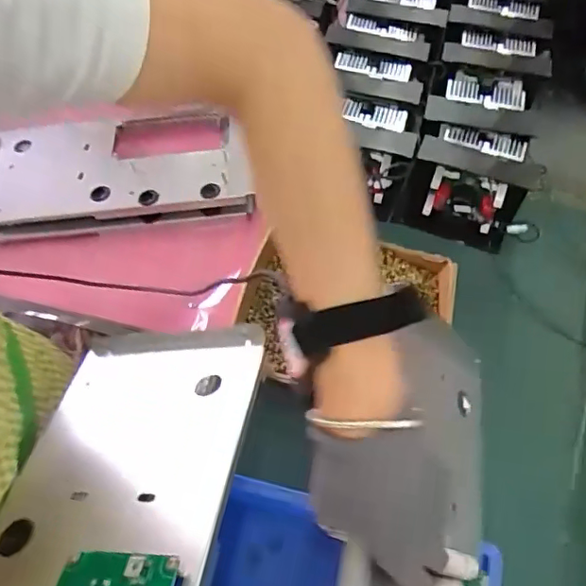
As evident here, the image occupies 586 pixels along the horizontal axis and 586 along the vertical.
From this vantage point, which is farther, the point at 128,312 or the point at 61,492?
the point at 128,312

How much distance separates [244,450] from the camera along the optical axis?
631 millimetres

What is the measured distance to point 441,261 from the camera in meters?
0.653

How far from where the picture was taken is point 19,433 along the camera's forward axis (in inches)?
17.71

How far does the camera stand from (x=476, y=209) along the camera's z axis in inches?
26.47

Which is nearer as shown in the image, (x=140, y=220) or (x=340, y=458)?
(x=340, y=458)

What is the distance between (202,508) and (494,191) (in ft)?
1.563

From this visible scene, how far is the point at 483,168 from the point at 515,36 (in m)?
0.229

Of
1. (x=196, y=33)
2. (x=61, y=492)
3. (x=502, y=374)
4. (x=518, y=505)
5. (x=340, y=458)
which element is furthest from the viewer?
(x=502, y=374)

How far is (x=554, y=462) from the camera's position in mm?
624

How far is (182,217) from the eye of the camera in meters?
0.721

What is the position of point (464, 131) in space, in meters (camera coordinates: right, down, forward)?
(0.203, -0.191, 0.659)

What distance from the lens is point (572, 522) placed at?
58.5 centimetres

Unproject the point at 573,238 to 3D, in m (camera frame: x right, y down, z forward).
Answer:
(0.358, -0.069, 0.709)

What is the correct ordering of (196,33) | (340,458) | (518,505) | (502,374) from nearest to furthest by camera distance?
1. (196,33)
2. (340,458)
3. (518,505)
4. (502,374)

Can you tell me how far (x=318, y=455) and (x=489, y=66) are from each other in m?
0.586

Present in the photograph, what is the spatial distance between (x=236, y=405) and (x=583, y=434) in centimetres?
41.0

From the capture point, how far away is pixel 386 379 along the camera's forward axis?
31.6 centimetres

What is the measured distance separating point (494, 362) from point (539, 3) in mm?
480

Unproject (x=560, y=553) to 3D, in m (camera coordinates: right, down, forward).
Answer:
(0.279, 0.271, 0.572)

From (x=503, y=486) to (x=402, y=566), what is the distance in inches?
13.79

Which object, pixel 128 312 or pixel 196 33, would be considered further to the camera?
pixel 128 312

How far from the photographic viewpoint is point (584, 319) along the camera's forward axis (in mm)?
666
